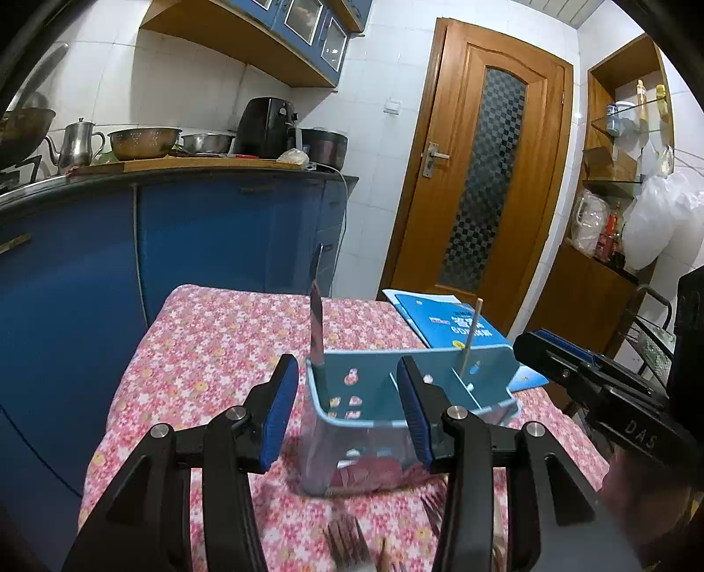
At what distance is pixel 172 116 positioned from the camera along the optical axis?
68.9cm

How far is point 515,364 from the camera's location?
216 mm

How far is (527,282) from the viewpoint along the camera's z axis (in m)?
1.33

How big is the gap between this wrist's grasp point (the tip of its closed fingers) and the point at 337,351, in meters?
0.05

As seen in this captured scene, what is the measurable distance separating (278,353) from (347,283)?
1.36 meters

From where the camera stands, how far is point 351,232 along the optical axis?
1.55 metres

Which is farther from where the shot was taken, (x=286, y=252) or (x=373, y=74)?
(x=373, y=74)

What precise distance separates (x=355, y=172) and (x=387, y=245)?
18.16 inches

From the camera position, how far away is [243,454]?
6.1 cm

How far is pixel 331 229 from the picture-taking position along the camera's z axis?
1.37 meters

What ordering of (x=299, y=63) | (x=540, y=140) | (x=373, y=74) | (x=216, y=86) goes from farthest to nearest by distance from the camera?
(x=373, y=74) → (x=540, y=140) → (x=299, y=63) → (x=216, y=86)

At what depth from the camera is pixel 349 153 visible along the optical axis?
4.536ft

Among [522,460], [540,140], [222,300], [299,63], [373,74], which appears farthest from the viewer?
[373,74]

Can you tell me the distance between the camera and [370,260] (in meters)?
1.59

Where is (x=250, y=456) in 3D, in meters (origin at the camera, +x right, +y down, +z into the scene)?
(-0.028, 0.045, 0.061)

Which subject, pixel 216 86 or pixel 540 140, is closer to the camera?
pixel 216 86

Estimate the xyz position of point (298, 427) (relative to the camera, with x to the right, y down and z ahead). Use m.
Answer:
(-0.049, 0.126, 0.229)

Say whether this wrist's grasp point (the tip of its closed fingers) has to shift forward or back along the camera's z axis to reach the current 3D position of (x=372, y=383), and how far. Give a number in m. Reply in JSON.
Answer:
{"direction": "forward", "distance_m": 0.067}

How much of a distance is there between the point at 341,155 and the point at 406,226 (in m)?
0.50

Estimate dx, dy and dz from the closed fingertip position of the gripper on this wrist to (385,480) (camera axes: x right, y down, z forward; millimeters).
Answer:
(26, 106, 38)

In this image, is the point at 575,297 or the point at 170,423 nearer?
the point at 170,423

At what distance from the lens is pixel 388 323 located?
44.2 centimetres

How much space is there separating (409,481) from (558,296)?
1.33m

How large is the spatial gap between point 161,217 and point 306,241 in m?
0.74

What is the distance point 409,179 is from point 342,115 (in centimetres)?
55.0

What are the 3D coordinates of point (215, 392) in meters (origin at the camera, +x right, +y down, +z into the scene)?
(-0.139, 0.101, 0.239)

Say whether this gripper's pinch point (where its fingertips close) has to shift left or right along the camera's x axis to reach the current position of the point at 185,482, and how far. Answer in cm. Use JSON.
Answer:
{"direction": "left", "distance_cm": 5.1}
